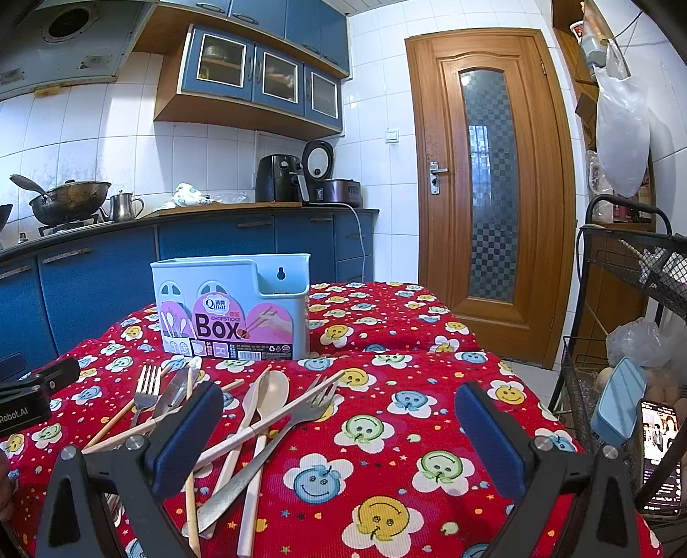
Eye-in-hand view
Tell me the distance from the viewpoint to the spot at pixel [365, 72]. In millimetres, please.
Roughly 1475mm
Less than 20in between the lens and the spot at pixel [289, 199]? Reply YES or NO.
NO
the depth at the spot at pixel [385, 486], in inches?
Roughly 4.8in
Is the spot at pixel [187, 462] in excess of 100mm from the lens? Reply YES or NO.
NO
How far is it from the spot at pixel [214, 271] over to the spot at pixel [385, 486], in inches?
Roughly 9.7in
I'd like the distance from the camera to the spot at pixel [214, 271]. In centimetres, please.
Roughly 26.9cm
